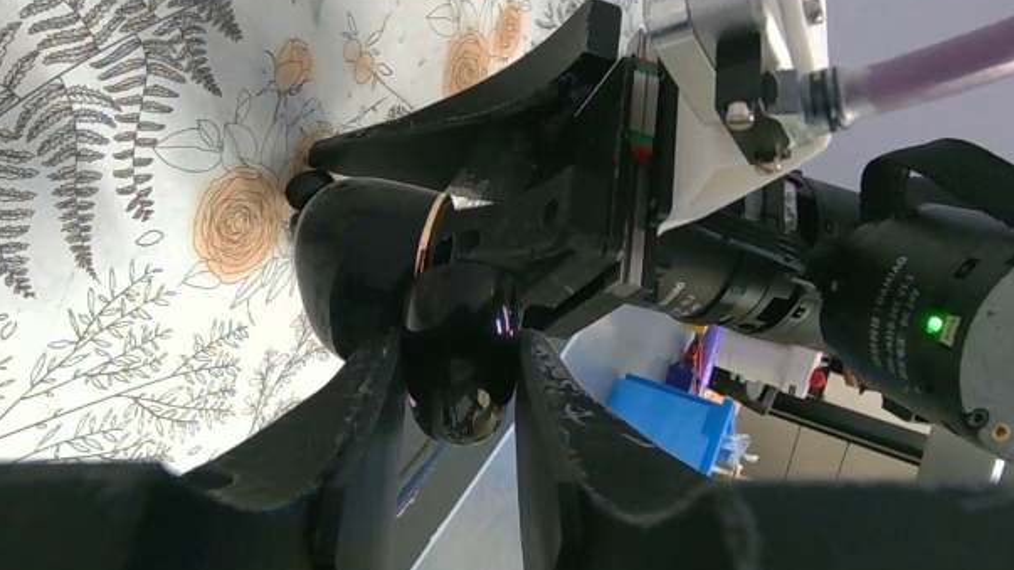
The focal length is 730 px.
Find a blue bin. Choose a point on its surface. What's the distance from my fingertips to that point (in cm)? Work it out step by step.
Where the fingertips would meet: at (456, 344), depth ≈ 14.9 cm
Blue bin: at (675, 417), depth ≈ 67.4 cm
Ahead = object depth − fingertip depth = 67.4 − 14.9 = 52.5 cm
Right of the fingertips ≈ 19.6 cm
Down from the fingertips ≈ 13.5 cm
Total distance = √(ahead² + right² + down²) = √(52.5² + 19.6² + 13.5²) = 57.6 cm
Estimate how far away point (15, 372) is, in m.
0.194
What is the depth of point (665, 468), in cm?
7.9
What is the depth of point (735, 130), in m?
0.156
